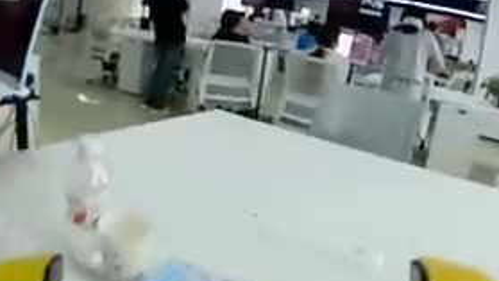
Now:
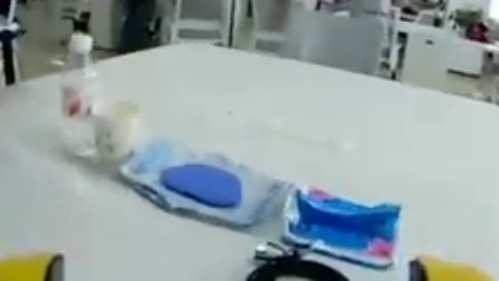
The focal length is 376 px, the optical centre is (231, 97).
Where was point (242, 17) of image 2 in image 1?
[273, 71]
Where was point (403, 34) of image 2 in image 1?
[435, 102]
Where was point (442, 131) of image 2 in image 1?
[479, 240]
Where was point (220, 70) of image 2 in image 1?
[248, 153]
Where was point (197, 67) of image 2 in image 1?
[223, 146]
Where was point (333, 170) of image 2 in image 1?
out of view
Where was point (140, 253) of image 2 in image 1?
out of view
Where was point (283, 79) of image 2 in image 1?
[314, 168]
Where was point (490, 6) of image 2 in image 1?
out of view
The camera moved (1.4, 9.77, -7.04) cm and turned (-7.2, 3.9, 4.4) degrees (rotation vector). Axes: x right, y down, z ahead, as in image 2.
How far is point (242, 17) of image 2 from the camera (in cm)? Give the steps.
Match in image 1: (273, 71)
Lens distortion: small
With the camera's turn undone = (273, 71) rotated by (7.2, -3.9, -4.4) degrees = (244, 21)
Disparity in y = 21 − 17 = 4 px, too small to triangulate
Estimated depth ≈ 440.4 cm
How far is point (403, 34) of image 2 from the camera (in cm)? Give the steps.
Match in image 1: (435, 102)
Lens distortion: too large to triangulate
Estimated depth ≈ 297.8 cm
